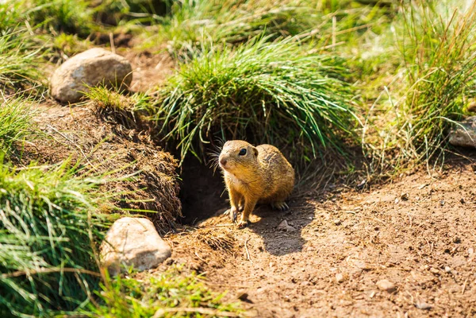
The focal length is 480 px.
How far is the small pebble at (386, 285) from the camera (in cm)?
341.0
